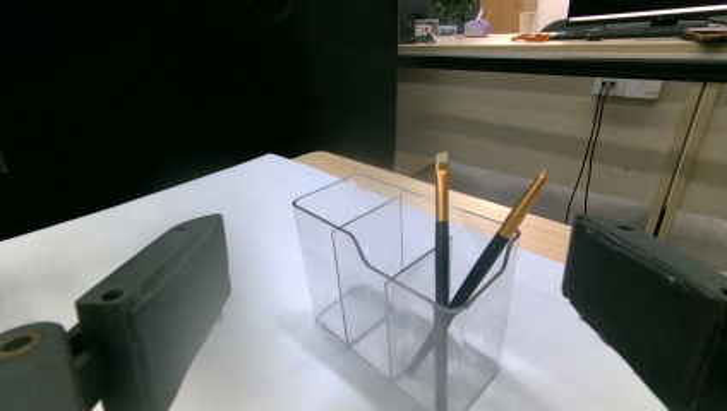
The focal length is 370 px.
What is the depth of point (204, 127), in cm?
133.2
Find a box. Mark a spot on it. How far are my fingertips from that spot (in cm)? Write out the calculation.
Where the fingertips would meet: pixel (392, 233), depth: about 11.2 cm
Box: pixel (364, 220), depth: about 23.0 cm
Ahead = object depth - fingertip depth = 23.0 - 11.2 = 11.8 cm
Right of the fingertips: about -0.8 cm
Down from the fingertips: about 0.1 cm
Straight-line distance = sqrt(ahead^2 + right^2 + down^2) = sqrt(11.8^2 + (-0.8)^2 + 0.1^2) = 11.8 cm
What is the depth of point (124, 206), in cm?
49.5
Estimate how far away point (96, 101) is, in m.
1.073
